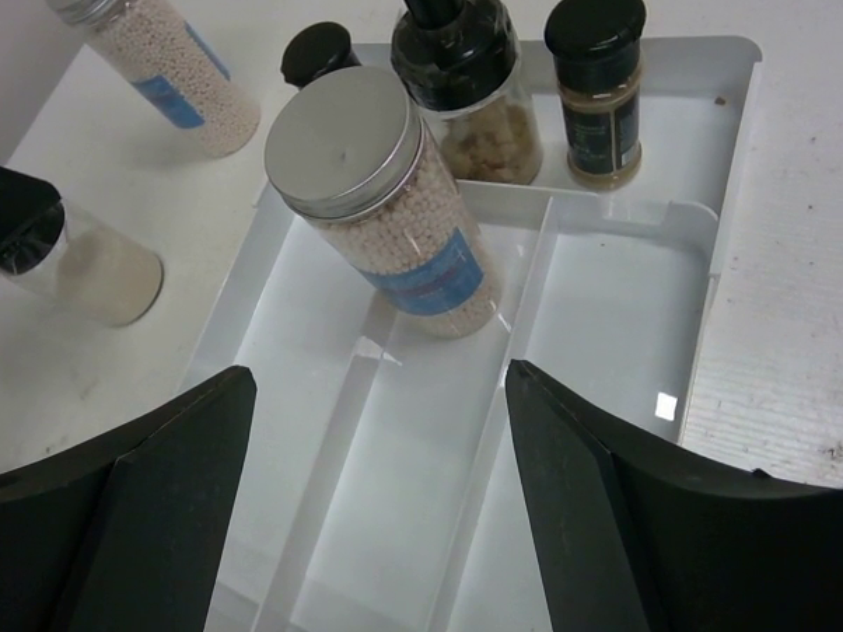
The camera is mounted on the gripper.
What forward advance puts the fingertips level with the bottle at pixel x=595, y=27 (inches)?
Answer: Roughly 6.1in.
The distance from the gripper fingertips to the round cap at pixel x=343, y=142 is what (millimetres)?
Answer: The round cap at pixel x=343, y=142 is 86mm away.
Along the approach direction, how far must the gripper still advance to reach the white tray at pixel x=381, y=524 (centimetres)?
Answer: 1.6cm or so.
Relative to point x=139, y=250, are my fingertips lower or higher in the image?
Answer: The fingertips are lower in the image.
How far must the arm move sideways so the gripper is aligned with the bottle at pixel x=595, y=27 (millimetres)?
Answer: 89mm right to line up with the bottle at pixel x=595, y=27.
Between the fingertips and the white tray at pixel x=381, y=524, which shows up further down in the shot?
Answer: The white tray at pixel x=381, y=524 is further down in the shot.
